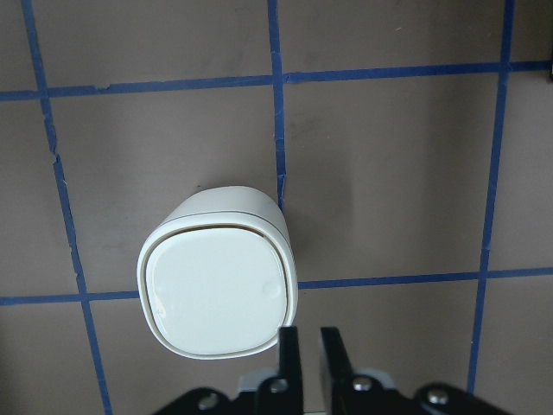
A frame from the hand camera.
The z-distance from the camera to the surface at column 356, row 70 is 15.9 in.
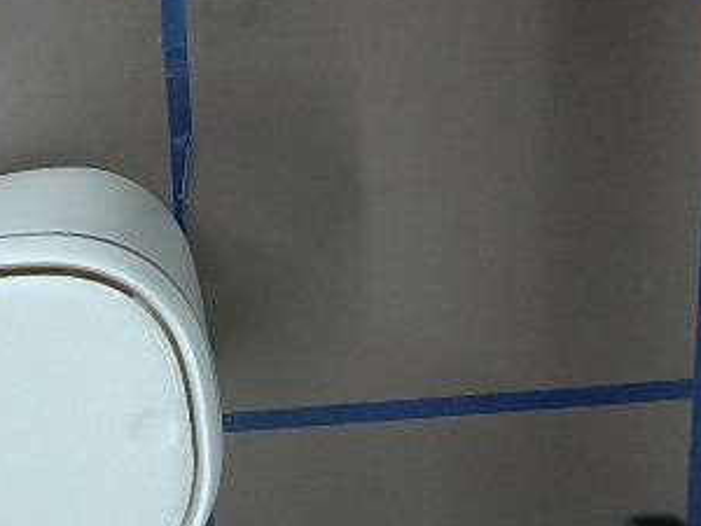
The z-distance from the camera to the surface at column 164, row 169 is 18.1 in.
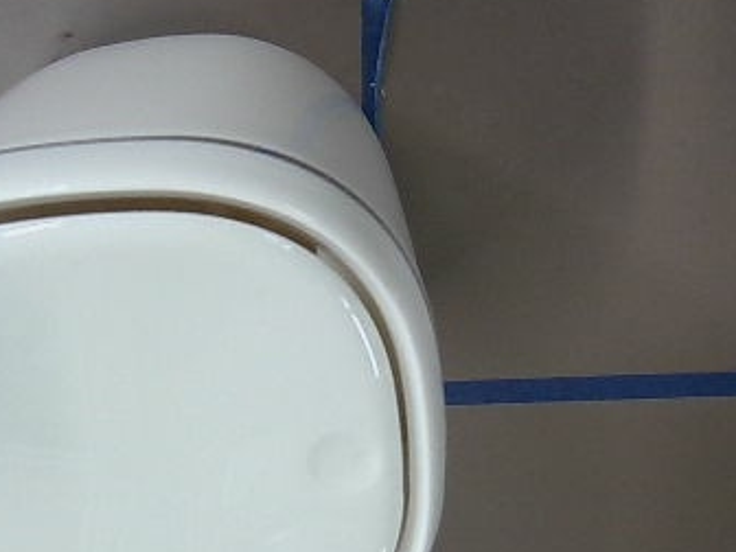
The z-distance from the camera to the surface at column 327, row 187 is 7.0 in.
